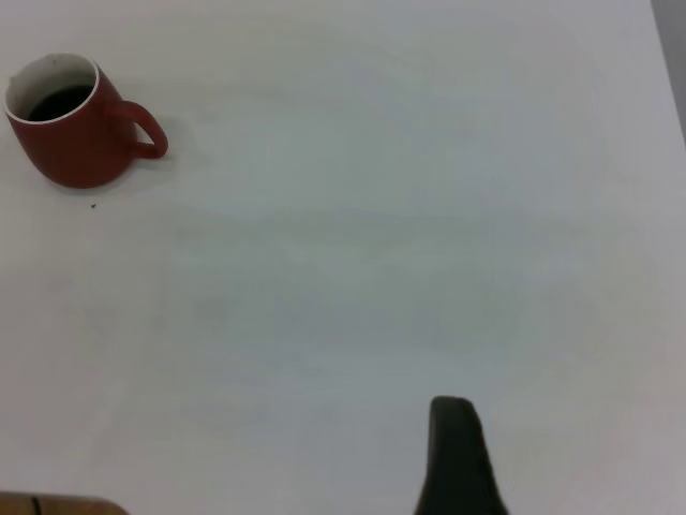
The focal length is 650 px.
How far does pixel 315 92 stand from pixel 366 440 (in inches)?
13.05

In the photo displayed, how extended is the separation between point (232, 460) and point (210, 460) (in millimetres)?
15

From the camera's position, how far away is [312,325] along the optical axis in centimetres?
50.7

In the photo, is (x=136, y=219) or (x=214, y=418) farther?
(x=136, y=219)

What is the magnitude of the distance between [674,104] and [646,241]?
158mm

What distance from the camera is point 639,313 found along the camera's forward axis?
1.659 feet

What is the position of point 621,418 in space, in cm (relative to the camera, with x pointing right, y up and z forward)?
(20.1, -11.1, 46.7)

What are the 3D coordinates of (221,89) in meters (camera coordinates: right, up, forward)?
(-0.111, 0.166, 0.627)

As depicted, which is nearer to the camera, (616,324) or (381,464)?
(381,464)

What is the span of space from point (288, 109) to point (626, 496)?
421mm

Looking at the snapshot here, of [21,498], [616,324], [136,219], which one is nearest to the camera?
[21,498]

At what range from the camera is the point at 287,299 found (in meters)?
0.519

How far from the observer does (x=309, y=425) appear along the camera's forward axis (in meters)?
0.470

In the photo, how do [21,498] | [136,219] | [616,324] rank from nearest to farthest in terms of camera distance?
[21,498] → [616,324] → [136,219]

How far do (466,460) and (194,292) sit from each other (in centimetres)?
44.5

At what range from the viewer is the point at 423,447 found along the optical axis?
1.512 ft

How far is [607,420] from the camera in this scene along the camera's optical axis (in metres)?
0.467

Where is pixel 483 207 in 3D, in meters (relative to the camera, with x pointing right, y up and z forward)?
(0.125, 0.047, 0.555)

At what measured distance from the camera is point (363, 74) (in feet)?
2.073

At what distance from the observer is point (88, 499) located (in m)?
0.449

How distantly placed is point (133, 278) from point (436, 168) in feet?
0.900

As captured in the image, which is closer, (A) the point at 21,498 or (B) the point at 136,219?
(A) the point at 21,498

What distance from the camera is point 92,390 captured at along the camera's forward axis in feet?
1.596
